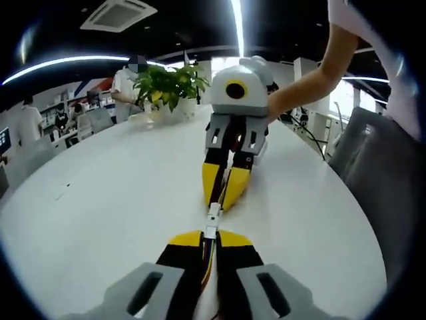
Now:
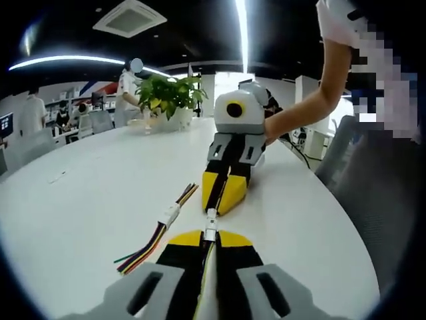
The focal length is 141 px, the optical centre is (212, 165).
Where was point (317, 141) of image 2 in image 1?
[319, 123]
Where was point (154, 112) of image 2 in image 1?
[156, 104]
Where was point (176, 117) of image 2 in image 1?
[180, 108]
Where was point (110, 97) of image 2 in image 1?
[106, 93]
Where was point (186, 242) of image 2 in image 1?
on the gripper
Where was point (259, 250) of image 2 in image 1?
[294, 253]
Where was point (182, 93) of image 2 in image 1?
[184, 83]
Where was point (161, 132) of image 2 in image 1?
[164, 125]
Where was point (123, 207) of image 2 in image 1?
[144, 222]
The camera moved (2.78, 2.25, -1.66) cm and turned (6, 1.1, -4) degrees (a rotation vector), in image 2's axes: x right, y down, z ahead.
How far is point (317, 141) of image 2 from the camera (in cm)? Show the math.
In image 1: (319, 123)
Lens distortion: too large to triangulate
Depth ≈ 279.4 cm
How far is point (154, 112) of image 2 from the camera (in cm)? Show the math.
In image 1: (156, 104)
Lens distortion: too large to triangulate
Depth ≈ 63.2 cm
